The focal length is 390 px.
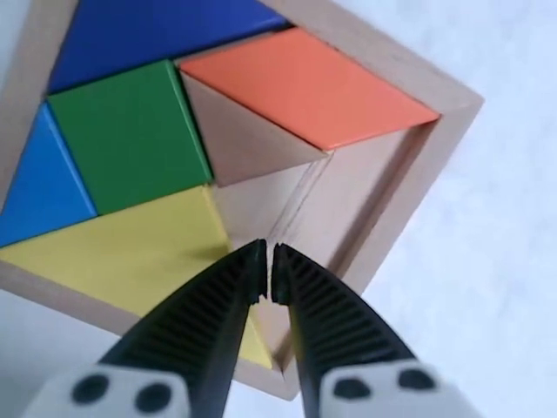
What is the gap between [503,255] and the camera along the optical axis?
14.3cm

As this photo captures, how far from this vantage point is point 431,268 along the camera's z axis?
142mm

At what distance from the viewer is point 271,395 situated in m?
0.150

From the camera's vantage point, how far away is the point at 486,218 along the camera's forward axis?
138 mm

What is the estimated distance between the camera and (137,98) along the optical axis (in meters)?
0.111

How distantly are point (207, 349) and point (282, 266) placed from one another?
38 mm

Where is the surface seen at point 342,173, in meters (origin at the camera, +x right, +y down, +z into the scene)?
(0.019, -0.012, 0.129)

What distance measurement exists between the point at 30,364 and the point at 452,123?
164mm

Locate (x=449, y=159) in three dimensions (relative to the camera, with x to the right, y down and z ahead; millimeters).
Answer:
(55, -17, 131)

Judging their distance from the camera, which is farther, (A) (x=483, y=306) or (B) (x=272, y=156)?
(A) (x=483, y=306)

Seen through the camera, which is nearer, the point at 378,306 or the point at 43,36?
the point at 43,36

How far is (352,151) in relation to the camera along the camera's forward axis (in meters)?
0.127

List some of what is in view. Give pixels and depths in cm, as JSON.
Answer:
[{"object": "yellow triangle", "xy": [130, 252], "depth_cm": 12.6}]

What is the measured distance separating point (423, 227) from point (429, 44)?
2.34 inches

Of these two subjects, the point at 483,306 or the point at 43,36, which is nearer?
the point at 43,36

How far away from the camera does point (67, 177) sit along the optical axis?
11.7cm

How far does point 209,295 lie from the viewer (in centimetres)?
10.3
